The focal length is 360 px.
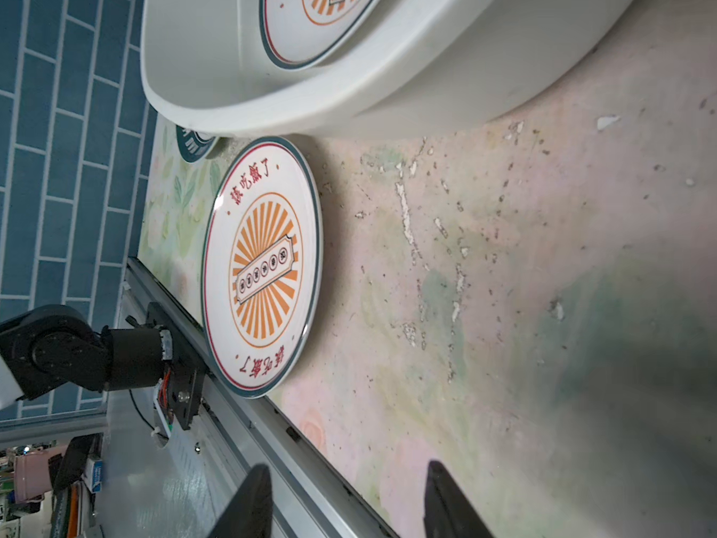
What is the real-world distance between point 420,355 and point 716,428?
9.9cm

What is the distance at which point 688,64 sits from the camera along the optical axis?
0.368 feet

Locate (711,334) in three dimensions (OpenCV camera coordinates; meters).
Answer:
(0.099, 0.017, 0.105)

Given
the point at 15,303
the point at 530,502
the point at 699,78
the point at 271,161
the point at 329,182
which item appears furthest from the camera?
the point at 15,303

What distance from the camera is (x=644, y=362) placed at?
0.115 m

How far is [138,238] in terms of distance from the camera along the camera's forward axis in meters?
0.646

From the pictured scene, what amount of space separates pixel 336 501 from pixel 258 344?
4.61 inches

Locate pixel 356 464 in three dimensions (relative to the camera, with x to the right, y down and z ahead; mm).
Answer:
(-2, 103, 200)

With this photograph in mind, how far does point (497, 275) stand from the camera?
0.493ft

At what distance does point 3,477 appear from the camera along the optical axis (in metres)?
0.764

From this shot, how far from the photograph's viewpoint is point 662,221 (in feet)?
0.376

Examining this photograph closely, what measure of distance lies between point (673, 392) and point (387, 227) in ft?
0.416

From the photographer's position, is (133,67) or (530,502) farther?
(133,67)

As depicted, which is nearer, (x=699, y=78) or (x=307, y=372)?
(x=699, y=78)

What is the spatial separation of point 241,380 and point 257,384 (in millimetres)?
27

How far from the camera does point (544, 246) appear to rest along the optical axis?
0.454ft

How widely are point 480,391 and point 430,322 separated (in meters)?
0.035

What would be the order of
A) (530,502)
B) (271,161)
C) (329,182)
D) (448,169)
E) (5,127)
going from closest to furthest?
1. (530,502)
2. (448,169)
3. (329,182)
4. (271,161)
5. (5,127)

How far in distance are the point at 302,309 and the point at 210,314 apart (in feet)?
0.453

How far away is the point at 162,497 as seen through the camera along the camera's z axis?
408 mm

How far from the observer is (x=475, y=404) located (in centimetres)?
15.3

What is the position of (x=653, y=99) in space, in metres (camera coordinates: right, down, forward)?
(0.092, -0.049, 0.118)
